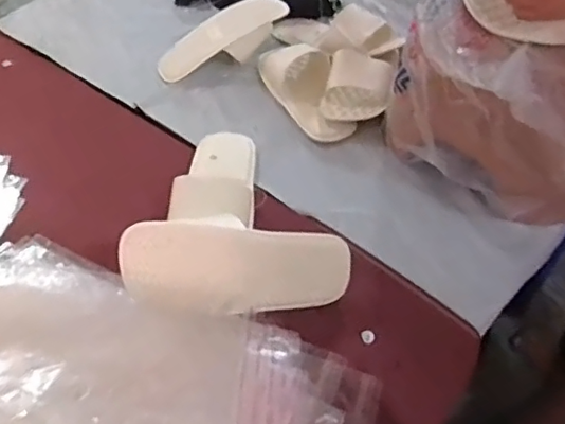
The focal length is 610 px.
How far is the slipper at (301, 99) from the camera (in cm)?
92.4
